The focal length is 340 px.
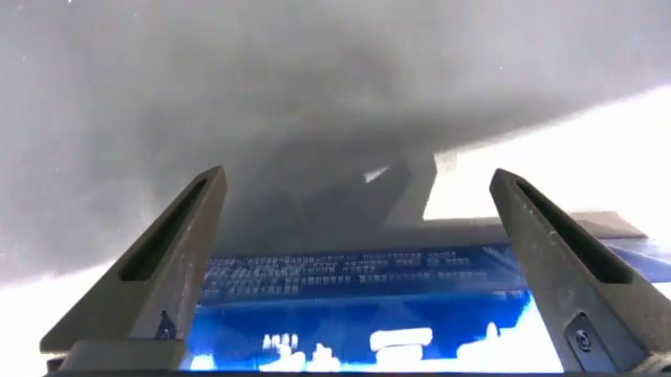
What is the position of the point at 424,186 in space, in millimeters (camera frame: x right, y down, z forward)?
(44, -3, 173)

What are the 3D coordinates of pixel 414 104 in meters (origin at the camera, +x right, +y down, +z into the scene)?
(0.039, -0.044, 0.170)

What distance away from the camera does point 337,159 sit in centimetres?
17.0

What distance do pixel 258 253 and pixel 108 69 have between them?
0.117 meters

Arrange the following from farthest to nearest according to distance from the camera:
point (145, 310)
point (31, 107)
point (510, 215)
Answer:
1. point (31, 107)
2. point (510, 215)
3. point (145, 310)

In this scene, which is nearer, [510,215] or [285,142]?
[510,215]

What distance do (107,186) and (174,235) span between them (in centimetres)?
10.2

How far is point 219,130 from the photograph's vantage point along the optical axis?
16.8 centimetres

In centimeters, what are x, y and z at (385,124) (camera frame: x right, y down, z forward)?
(2.4, -3.4, 17.0)

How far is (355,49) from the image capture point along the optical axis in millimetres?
168

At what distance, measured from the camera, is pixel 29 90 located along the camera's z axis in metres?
0.167

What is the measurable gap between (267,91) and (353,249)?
8.9cm

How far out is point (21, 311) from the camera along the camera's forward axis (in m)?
0.166

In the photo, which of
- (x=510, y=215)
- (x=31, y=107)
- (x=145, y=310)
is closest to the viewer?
(x=145, y=310)

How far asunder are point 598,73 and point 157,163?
227 mm

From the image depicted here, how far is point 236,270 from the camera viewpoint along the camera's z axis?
0.151 meters

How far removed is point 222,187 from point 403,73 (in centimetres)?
10.4

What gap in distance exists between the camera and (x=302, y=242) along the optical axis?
0.173 m

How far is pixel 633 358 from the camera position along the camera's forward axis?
0.219 ft

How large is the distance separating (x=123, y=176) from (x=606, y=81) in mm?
249

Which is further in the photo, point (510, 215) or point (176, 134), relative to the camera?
point (176, 134)

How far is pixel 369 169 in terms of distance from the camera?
6.75 inches

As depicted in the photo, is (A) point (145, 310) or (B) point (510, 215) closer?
(A) point (145, 310)
